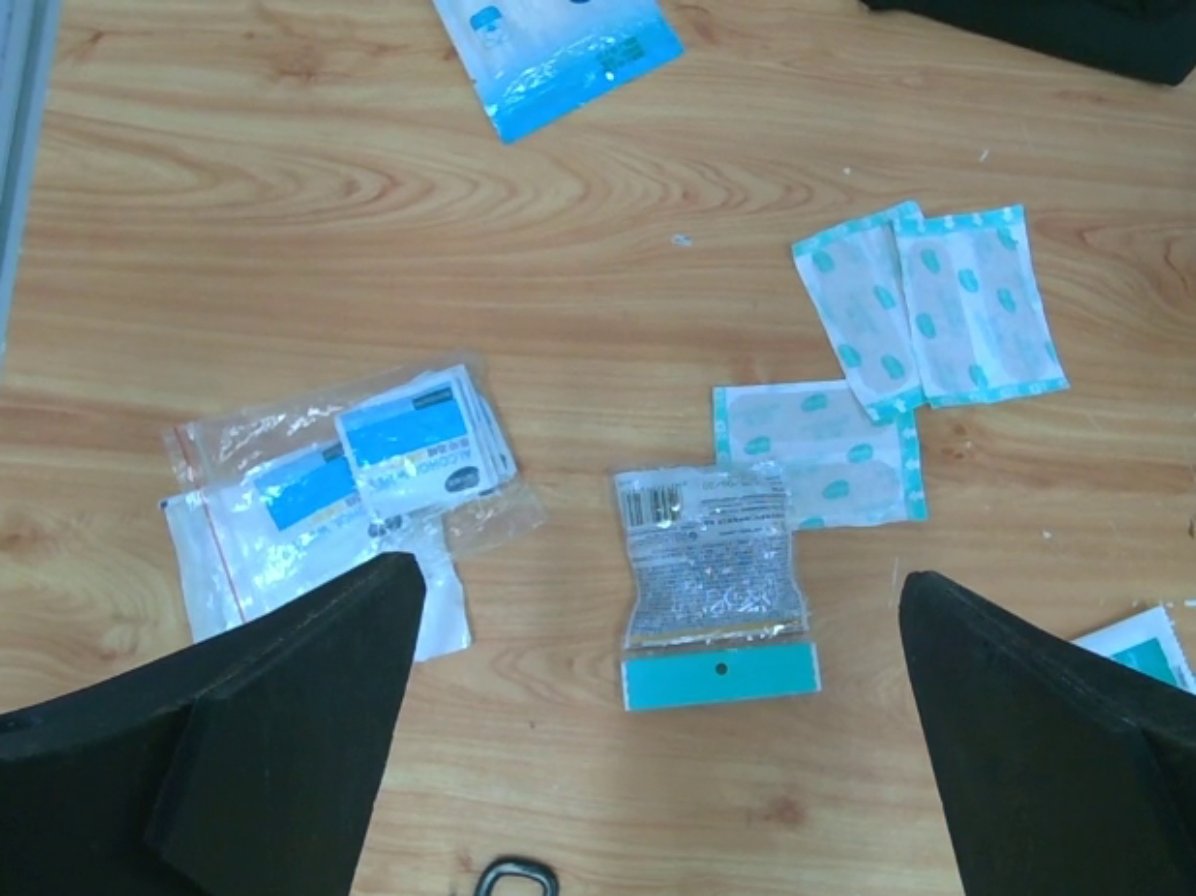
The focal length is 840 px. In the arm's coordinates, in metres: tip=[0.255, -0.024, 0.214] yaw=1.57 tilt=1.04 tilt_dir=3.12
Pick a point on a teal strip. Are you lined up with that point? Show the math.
Teal strip: pixel (728, 676)
Going straight down, the gripper lands at: (646, 599)
Error right in the image: about 0.034 m
Error up in the image: about -0.030 m
Image right, in the arm's axes = (cos(yaw), sin(yaw)) = (cos(1.57), sin(1.57)) = (0.001, 1.000)
Image up, in the arm's axes = (-sin(yaw), cos(yaw)) = (-1.000, 0.001)
Move = error right * image right + error up * image up = 0.034 * (0.001, 1.000) + (-0.030) * (-1.000, 0.001) = (0.030, 0.034) m
New position = tip + move = (0.255, -0.024) + (0.030, 0.034) = (0.285, 0.010) m
Distance to move = sqrt(0.030^2 + 0.034^2) = 0.045 m
Lined up (within 0.02 m)? 0.045 >= 0.02, so no
